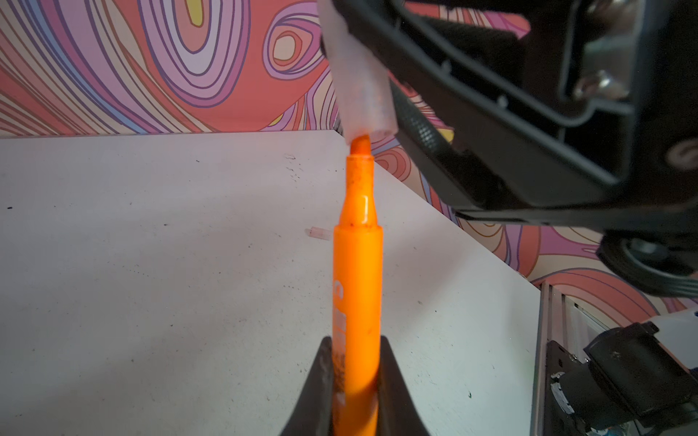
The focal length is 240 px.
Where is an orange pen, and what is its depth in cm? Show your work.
Pixel: (352, 411)
Edge pixels: (333, 285), (381, 286)
Apparent size = √((381 - 333)² + (286 - 285)²) = 48 px
Physical size ≈ 1.3 cm
Distance = focal length × physical size / apparent size = 240 × 1.3 / 48 = 6.5 cm
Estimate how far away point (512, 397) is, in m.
0.317
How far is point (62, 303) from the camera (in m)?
0.222
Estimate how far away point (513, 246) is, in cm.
61.3
